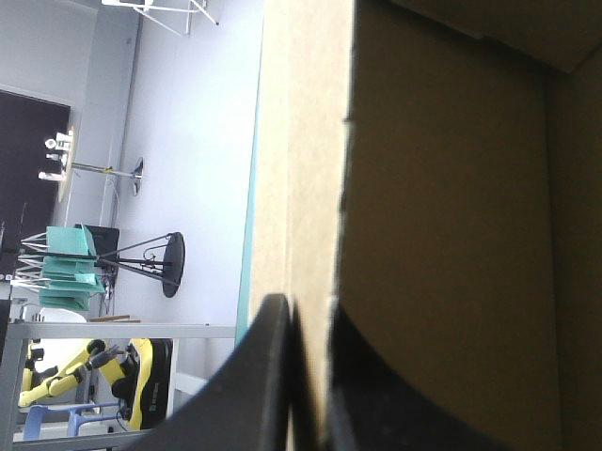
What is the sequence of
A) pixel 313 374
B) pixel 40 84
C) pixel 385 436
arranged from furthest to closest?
pixel 40 84
pixel 313 374
pixel 385 436

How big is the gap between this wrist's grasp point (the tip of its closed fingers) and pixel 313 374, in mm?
37

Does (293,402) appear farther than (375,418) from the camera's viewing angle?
Yes

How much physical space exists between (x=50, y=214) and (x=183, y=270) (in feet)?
5.34

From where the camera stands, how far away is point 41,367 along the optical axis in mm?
2819

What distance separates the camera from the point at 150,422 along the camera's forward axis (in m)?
2.28

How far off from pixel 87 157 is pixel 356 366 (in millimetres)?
4439

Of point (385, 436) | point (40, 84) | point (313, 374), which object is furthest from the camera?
point (40, 84)

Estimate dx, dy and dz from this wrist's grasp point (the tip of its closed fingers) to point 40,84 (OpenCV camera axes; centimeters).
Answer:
(-214.9, -102.7, 382.4)

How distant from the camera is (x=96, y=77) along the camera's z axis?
4.20 meters

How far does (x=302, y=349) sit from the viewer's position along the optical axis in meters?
0.09

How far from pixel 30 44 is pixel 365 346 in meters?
4.65

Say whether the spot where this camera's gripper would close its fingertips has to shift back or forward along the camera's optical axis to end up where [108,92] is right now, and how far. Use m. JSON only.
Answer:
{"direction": "forward", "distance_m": 4.128}

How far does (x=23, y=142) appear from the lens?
12.465ft

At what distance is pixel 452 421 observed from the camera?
6.4cm

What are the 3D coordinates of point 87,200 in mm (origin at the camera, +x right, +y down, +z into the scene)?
(-1820, -15, 4062)

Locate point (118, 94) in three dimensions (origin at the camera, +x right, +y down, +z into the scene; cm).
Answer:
(-163.2, -99.3, 429.5)

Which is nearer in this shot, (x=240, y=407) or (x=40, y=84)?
(x=240, y=407)

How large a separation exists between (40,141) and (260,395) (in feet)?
14.35

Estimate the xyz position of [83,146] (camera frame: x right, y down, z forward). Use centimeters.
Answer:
(-186.2, -49.2, 408.5)

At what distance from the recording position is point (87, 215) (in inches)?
159.58

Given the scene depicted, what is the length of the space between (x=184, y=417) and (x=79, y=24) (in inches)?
188.65

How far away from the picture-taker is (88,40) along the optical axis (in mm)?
4193

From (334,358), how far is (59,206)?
4.30 m

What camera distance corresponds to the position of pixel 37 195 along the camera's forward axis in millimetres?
3812

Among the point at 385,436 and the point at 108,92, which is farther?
the point at 108,92
